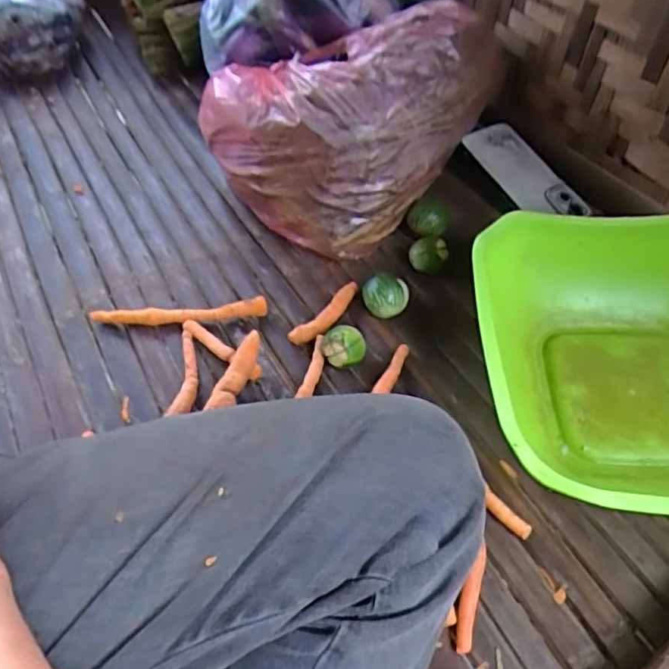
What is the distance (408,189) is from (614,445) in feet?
1.04

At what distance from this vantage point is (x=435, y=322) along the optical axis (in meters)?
0.59

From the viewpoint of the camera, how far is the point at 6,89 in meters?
0.91

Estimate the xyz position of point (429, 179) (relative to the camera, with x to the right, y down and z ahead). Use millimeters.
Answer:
(100, -165, 621)

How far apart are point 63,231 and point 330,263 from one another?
0.33 meters

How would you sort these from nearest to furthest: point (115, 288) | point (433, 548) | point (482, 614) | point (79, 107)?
1. point (433, 548)
2. point (482, 614)
3. point (115, 288)
4. point (79, 107)

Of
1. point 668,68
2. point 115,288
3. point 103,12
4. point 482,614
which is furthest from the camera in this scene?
point 103,12

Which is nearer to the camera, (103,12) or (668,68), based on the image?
(668,68)

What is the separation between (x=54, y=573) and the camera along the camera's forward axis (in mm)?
294

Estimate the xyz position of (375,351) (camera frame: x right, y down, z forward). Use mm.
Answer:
(40, 17, 568)

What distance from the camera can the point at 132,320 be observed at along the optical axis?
1.950 ft

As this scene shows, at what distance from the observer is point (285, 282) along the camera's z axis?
628mm

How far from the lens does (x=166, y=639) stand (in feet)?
0.94

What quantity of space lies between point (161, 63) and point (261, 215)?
413mm

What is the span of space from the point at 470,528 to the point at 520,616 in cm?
13.6

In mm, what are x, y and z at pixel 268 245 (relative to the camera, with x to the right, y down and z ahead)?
(-75, -102, 671)

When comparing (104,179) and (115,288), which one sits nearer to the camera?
(115,288)

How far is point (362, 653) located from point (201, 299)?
407 millimetres

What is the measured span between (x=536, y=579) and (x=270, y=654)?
0.733ft

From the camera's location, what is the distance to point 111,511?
1.028 ft

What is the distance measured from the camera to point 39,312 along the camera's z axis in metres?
0.61

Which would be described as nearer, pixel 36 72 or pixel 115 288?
pixel 115 288

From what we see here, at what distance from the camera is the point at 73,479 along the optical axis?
1.082 feet
